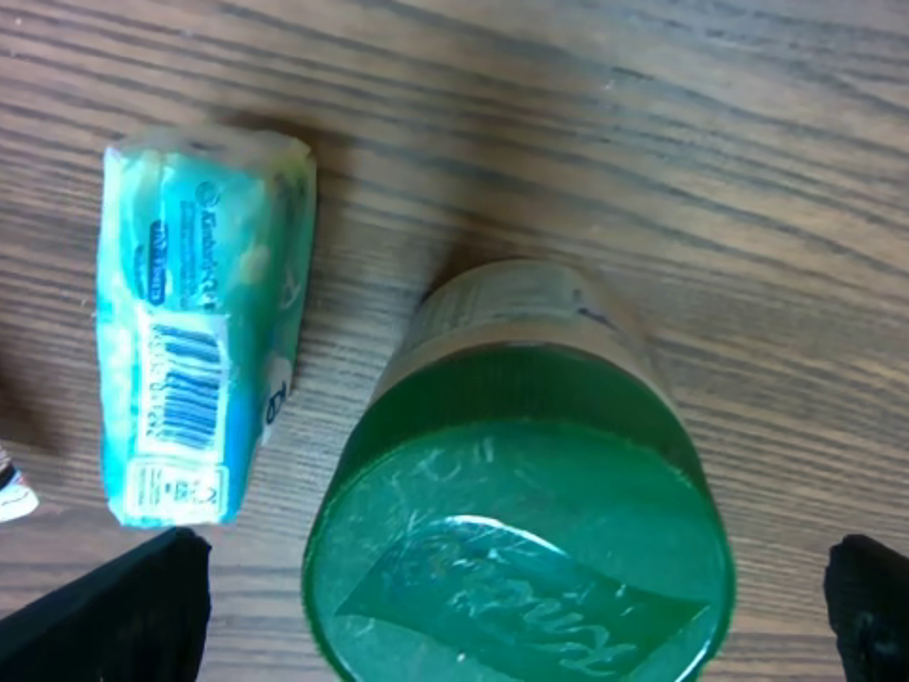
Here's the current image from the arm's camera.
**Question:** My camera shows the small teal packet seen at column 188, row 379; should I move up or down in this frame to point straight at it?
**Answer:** Up

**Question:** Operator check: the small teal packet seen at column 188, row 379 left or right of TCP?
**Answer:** Left

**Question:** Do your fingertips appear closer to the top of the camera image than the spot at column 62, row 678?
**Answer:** Yep

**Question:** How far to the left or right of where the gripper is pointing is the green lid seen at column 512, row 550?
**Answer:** Left 0.1 inches

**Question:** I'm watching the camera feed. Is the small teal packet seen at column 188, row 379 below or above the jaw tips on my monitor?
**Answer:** Above

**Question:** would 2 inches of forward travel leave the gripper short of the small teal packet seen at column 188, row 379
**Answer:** Nope

